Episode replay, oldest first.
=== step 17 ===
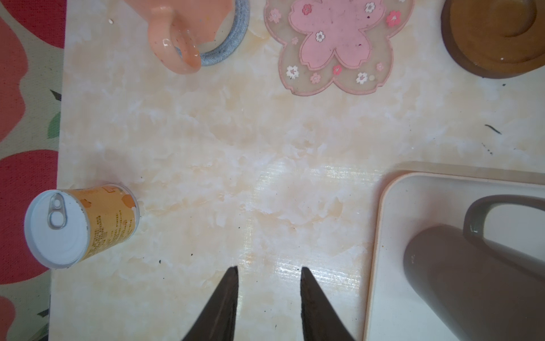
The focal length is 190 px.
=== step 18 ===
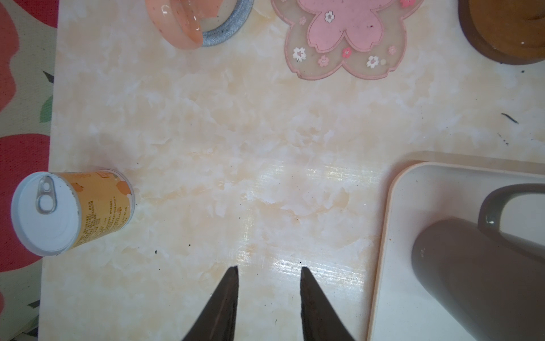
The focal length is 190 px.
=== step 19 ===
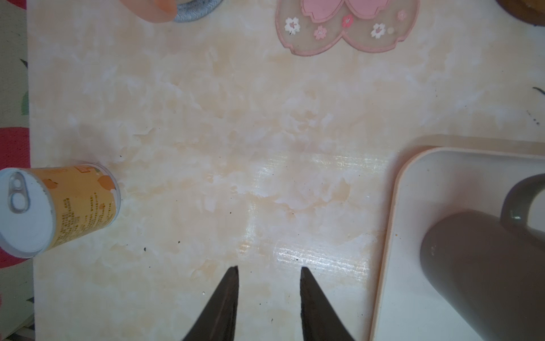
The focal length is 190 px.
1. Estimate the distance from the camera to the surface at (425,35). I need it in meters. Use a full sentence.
The estimated depth of the surface at (425,35) from the camera is 0.160 meters.
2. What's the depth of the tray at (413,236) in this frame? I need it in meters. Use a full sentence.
The tray at (413,236) sits 0.172 meters from the camera.
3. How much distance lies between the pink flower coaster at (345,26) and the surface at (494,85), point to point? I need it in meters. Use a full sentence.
distance from the pink flower coaster at (345,26) to the surface at (494,85) is roughly 0.130 meters
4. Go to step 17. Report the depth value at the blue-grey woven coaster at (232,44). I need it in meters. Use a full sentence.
The distance between the lens and the blue-grey woven coaster at (232,44) is 0.218 meters.
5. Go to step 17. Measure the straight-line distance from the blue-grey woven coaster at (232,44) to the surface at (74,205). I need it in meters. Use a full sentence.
The blue-grey woven coaster at (232,44) and the surface at (74,205) sit about 0.226 meters from each other.
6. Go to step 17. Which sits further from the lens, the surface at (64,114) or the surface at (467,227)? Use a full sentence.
Measured from the camera, the farther of the surface at (467,227) and the surface at (64,114) is the surface at (64,114).
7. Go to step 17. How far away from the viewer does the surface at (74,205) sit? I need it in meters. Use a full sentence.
Along the camera's viewing axis, the surface at (74,205) is 0.187 meters out.
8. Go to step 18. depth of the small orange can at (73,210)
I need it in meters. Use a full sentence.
The photo places the small orange can at (73,210) at a depth of 0.174 meters.
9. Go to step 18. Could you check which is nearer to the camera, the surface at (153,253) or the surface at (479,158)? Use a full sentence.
Of the surface at (153,253) and the surface at (479,158), the one in front from the camera's view is the surface at (479,158).
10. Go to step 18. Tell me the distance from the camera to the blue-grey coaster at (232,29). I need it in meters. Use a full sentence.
Looking through the camera, the blue-grey coaster at (232,29) is about 0.207 meters away.
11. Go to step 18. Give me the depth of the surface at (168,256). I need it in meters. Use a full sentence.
The camera depth at the surface at (168,256) is 0.229 meters.
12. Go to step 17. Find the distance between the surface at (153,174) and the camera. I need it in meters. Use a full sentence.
From where the picture was taken, the surface at (153,174) is about 0.240 meters away.
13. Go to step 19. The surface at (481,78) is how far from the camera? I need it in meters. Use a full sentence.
From the look of it, the surface at (481,78) is 0.157 meters from the camera.
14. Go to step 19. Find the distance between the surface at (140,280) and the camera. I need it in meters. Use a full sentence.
The z-distance from the camera to the surface at (140,280) is 0.223 meters.
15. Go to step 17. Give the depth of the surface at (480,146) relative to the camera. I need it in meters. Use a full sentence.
From the look of it, the surface at (480,146) is 0.191 meters from the camera.
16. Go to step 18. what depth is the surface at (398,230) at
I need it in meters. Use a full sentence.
The surface at (398,230) sits 0.193 meters from the camera.
